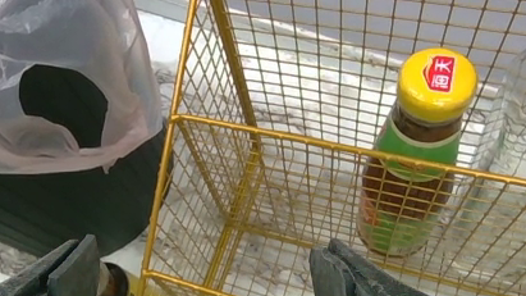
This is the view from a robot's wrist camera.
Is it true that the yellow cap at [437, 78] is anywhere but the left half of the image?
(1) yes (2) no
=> (1) yes
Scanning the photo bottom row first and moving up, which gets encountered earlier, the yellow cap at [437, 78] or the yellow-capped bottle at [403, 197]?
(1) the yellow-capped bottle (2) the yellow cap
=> (1) the yellow-capped bottle
